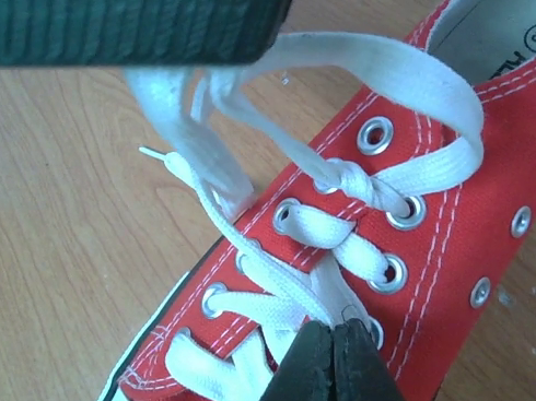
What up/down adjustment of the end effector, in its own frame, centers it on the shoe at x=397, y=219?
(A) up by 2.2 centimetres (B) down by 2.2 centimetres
A
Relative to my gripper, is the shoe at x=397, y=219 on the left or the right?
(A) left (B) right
B
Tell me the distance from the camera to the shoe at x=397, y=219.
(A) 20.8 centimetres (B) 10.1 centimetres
B
